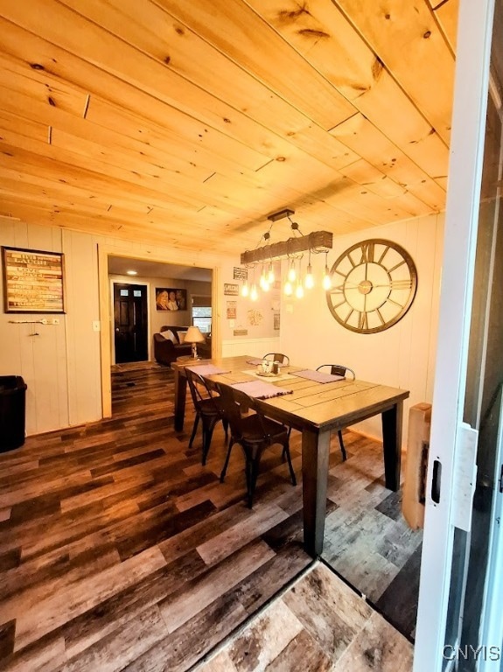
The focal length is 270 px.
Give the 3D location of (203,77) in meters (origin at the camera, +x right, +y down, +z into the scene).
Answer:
(-0.19, -1.01, 1.04)

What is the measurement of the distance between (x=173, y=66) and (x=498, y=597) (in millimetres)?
1948

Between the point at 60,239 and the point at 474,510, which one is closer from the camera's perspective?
the point at 474,510

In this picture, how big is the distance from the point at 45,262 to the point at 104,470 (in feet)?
7.61

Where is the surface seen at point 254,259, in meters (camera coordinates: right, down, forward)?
(0.03, -0.74, 2.59)

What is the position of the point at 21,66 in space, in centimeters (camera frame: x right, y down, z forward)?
(-88, -103, 102)

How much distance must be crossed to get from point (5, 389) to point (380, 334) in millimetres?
3847

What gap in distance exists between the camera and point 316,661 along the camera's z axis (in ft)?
3.53

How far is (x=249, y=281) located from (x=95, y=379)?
107 inches

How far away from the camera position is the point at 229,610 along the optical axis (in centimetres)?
125

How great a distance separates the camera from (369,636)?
3.82 ft

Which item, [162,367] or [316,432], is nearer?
[316,432]

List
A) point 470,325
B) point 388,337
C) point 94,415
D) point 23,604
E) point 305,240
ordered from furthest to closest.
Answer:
point 94,415, point 388,337, point 305,240, point 23,604, point 470,325

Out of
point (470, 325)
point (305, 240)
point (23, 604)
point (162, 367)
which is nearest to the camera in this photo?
point (470, 325)

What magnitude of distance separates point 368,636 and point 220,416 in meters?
1.56

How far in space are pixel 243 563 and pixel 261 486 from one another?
0.69 m

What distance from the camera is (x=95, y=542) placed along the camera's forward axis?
1.61 m

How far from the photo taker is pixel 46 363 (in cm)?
305

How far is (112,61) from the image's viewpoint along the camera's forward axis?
39.1 inches

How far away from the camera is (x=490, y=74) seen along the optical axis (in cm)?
62

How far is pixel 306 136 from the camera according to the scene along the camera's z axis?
1.38 m

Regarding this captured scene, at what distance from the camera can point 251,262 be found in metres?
2.66
